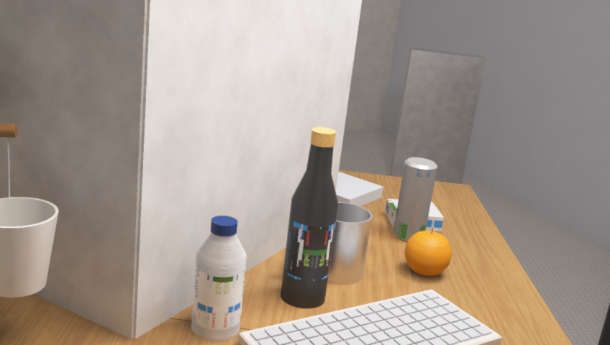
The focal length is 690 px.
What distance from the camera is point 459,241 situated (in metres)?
1.17

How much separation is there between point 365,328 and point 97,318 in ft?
1.03

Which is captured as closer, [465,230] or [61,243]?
[61,243]

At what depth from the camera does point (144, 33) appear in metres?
0.67

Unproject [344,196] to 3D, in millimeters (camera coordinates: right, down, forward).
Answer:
(71, 44, 1246)

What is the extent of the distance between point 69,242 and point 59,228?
0.02 meters

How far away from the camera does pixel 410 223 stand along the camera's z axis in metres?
1.12

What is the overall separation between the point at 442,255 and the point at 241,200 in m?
0.30

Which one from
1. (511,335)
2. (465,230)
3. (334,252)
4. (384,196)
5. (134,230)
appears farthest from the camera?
(384,196)

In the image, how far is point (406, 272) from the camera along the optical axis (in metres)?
1.03

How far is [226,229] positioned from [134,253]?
10.2 cm

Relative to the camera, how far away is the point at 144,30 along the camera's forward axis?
672mm

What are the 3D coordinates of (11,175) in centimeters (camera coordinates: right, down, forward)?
(-34.8, 0.4, 81.8)

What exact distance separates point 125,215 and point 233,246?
0.404 feet

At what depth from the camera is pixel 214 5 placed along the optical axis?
0.75 m

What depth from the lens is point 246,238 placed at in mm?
947

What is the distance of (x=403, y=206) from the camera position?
1.12m

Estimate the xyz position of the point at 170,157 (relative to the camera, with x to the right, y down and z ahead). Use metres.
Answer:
(-0.147, -0.017, 0.752)

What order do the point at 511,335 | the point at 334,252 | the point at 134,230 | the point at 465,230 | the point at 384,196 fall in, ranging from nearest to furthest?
1. the point at 134,230
2. the point at 511,335
3. the point at 334,252
4. the point at 465,230
5. the point at 384,196

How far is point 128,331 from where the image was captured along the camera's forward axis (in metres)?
0.78

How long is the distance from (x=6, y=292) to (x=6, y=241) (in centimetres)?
6.1

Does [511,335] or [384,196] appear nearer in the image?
[511,335]

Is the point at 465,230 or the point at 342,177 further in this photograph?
the point at 342,177
